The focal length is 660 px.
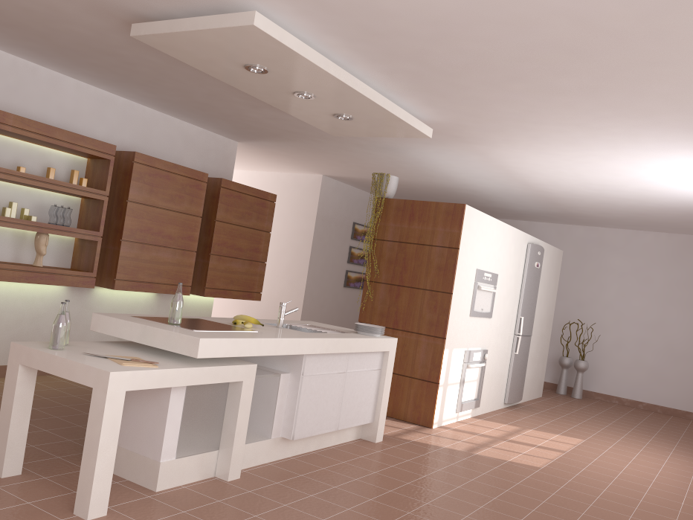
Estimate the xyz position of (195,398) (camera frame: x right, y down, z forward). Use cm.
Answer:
(-79, 72, 344)

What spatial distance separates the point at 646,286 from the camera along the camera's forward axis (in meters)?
9.32

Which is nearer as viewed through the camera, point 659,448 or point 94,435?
point 94,435

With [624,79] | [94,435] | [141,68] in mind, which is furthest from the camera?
[141,68]

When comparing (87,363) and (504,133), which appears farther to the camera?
(504,133)

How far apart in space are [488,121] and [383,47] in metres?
1.48

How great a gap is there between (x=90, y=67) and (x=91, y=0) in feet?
5.02

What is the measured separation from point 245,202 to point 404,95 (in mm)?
2856

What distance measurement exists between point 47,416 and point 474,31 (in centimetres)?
354

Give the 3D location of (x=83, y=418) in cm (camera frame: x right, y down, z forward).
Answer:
(-177, 107, 443)

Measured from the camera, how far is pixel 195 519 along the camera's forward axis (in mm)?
3010

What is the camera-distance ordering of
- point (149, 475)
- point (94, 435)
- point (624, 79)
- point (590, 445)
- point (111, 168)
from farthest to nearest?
1. point (590, 445)
2. point (111, 168)
3. point (624, 79)
4. point (149, 475)
5. point (94, 435)

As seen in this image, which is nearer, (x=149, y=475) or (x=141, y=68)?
(x=149, y=475)

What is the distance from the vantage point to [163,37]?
367 cm

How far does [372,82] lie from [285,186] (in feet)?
15.7

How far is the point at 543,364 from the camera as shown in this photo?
875 cm

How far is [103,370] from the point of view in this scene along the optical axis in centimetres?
286

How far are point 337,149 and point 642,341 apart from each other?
17.8 ft

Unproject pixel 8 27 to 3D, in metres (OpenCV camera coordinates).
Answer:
(-2.23, -1.53, 4.38)

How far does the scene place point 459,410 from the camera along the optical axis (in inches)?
245

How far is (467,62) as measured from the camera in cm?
372

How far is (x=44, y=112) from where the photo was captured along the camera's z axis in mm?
5332

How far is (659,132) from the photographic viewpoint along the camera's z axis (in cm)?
449
